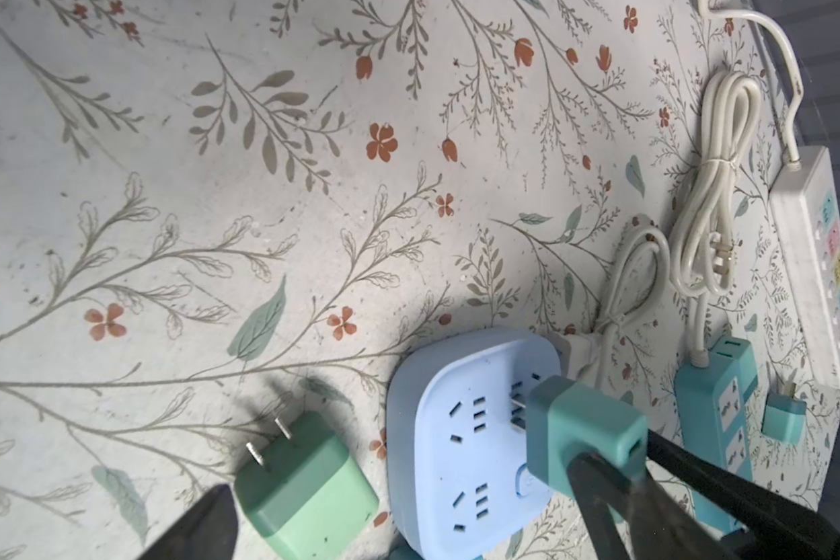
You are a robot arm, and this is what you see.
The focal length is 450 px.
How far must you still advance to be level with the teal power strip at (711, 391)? 8.4 inches
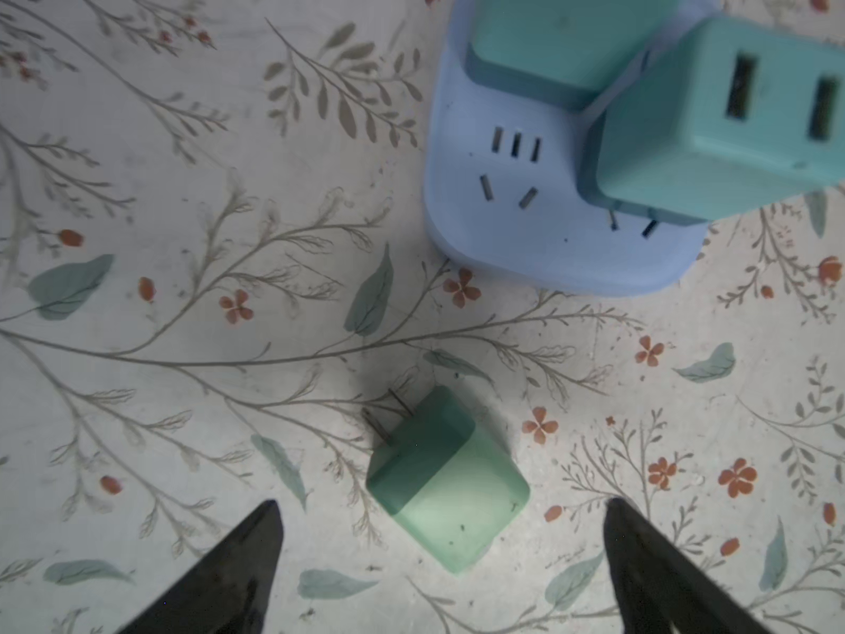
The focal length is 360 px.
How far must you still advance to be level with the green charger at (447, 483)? 0.9 inches
